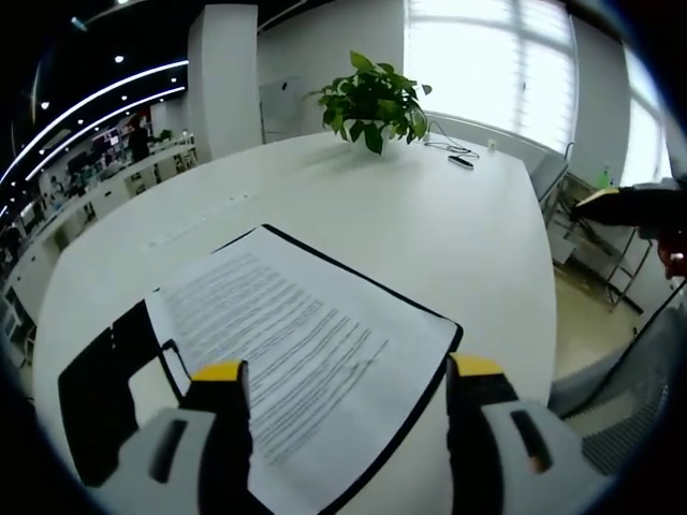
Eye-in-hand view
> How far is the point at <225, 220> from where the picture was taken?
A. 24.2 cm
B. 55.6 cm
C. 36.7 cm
C
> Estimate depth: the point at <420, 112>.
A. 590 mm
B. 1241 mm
A
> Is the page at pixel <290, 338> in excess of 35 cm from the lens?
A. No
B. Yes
A
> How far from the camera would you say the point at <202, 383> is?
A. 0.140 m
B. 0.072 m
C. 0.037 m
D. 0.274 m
B
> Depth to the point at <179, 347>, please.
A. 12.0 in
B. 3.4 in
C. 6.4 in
C
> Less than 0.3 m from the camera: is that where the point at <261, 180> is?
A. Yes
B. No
B
